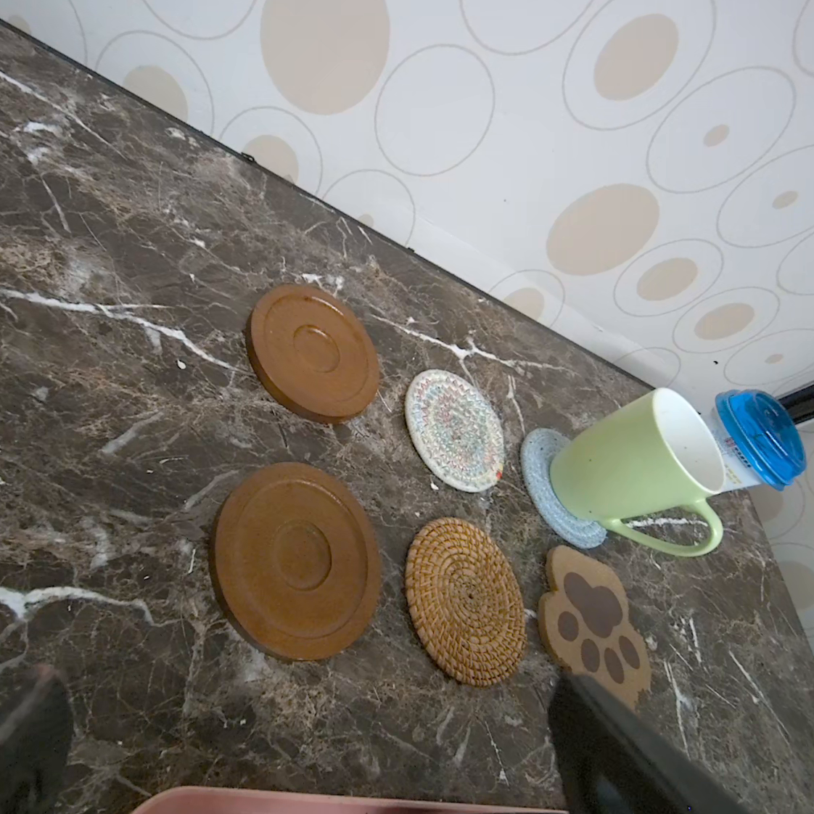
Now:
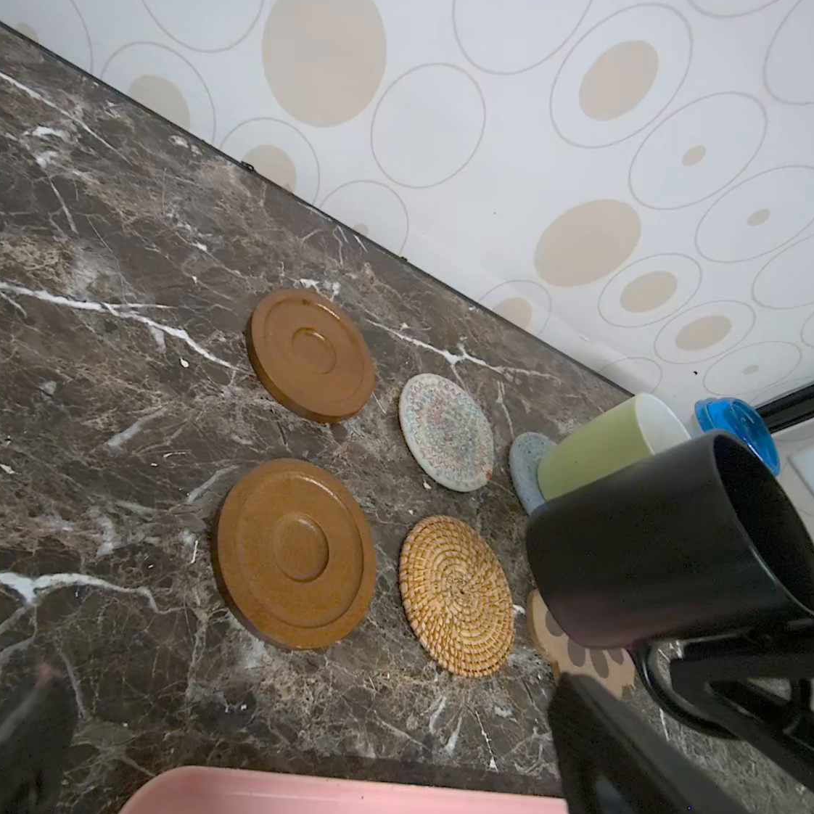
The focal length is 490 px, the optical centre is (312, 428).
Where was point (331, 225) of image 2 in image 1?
[335, 216]
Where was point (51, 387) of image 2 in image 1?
[42, 393]
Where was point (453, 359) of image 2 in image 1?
[462, 353]
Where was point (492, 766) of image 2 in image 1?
[502, 777]
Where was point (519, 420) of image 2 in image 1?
[530, 415]
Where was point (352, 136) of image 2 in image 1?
[356, 123]
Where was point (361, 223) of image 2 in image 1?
[366, 214]
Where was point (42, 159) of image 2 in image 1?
[33, 156]
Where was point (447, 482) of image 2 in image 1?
[455, 482]
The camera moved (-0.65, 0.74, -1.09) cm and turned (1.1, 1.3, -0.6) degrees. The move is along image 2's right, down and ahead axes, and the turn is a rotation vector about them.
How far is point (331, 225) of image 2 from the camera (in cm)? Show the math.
In image 1: (335, 216)
Lens distortion: small, but non-square pixels can throw off triangulation
Depth ~ 48.1 cm
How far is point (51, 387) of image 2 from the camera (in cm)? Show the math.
In image 1: (42, 393)
Lens distortion: small
Without the rotation = (42, 393) rotated by (-1.1, -1.3, 0.6) degrees = (28, 399)
Disparity in x = 28 - 51 = -23 px
Pixels from centre = 28 - 312 = -284 px
Depth = (focal length * move right - pixels from centre * move ahead) / disparity = (490 * (-0.65) - (-284) * (-1.09)) / (-23) = (-318.5 - 309.56) / (-23) = -628.06 / (-23) = 27.3 cm
